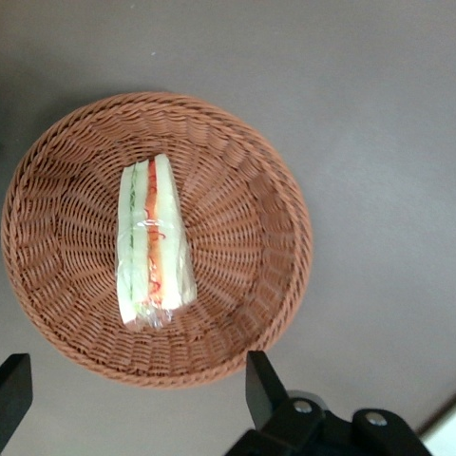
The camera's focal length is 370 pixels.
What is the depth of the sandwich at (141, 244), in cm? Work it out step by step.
Physical size ≈ 5.8 cm
Edges: (116, 249), (185, 236)
Apparent size = √((185 - 116)² + (249 - 236)²) = 70 px
Depth = focal length · physical size / apparent size = 370 · 5.8 / 70 = 30.7 cm
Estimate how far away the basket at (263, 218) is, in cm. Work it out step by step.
Physical size ≈ 28.8 cm
Edges: (35, 325), (277, 154)
Apparent size = √((277 - 35)² + (325 - 154)²) = 296 px
Depth = focal length · physical size / apparent size = 370 · 28.8 / 296 = 36.0 cm
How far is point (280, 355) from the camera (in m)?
0.430
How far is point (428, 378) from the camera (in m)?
0.426
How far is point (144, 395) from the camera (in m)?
0.459
